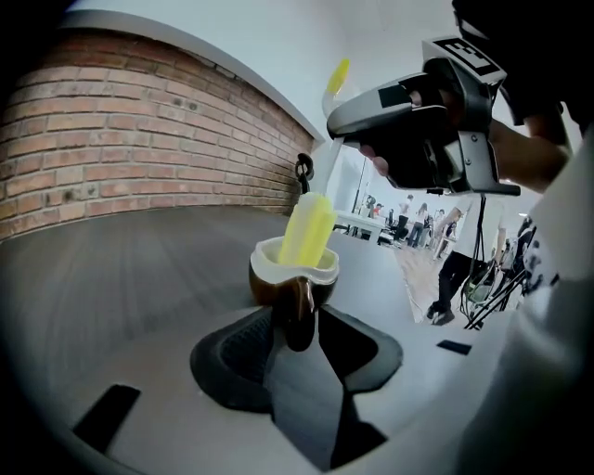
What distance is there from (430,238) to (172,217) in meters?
5.415

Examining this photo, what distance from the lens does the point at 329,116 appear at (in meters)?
0.107

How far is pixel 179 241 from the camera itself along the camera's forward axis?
0.239 meters

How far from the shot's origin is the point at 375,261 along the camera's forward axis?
0.336 metres

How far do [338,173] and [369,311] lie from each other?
1554 millimetres

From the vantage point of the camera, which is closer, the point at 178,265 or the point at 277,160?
the point at 178,265

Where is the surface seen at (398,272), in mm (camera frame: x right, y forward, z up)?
(239, 290, -91)

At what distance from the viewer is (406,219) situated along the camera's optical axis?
3317 millimetres

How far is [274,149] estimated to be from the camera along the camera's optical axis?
0.853m

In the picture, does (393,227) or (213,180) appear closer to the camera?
(213,180)

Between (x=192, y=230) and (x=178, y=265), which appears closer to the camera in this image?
(x=178, y=265)

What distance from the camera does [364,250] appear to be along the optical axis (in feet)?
1.320

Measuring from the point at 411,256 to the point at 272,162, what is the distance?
3.687m

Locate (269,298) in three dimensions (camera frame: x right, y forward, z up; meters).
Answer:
(-0.025, 0.111, -0.054)

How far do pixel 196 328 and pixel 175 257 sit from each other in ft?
0.496

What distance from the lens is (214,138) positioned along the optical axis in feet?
1.689

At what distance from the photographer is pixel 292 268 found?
0.112 metres
